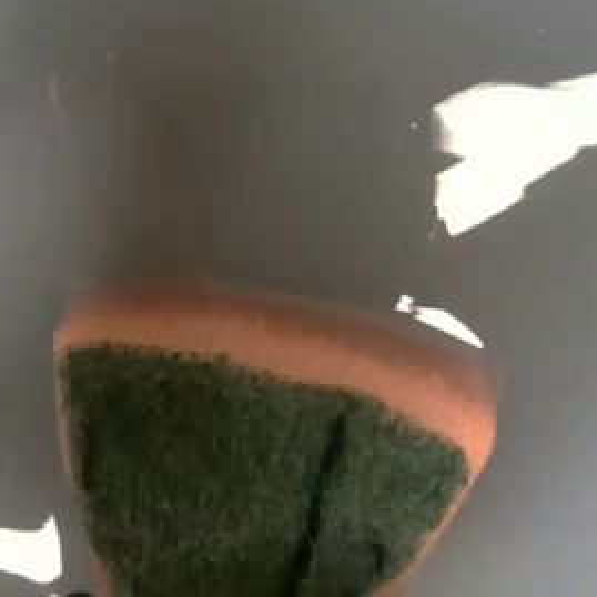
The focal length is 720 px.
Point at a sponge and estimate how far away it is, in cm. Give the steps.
Location: (280, 429)
Endpoints: (85, 528), (442, 528)
Size in pixels = 442 - 85 = 357 px
Real size ≈ 4.1 cm
Distance = focal length × real size / size in pixels = 720 × 4.1 / 357 = 8.3 cm
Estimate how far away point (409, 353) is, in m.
0.093
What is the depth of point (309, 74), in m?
0.090
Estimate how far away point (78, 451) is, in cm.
8.3
